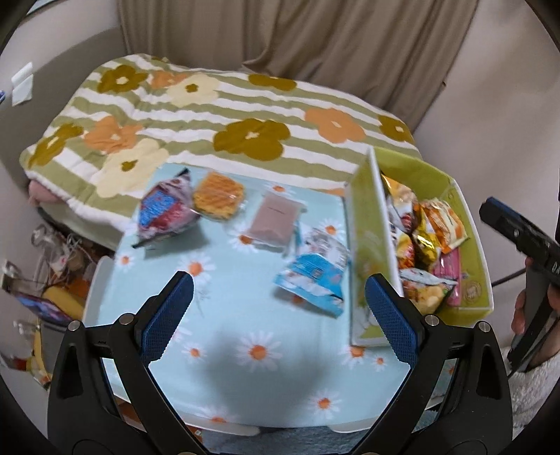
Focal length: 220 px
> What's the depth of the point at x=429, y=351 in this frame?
~4.8 centimeters
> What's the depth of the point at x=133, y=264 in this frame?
~29.0 centimeters
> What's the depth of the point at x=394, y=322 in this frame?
~7.4 centimeters
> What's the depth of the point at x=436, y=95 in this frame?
~97.8 centimeters
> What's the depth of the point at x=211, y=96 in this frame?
~88.4 centimeters
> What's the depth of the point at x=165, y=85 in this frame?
~88.0 centimeters
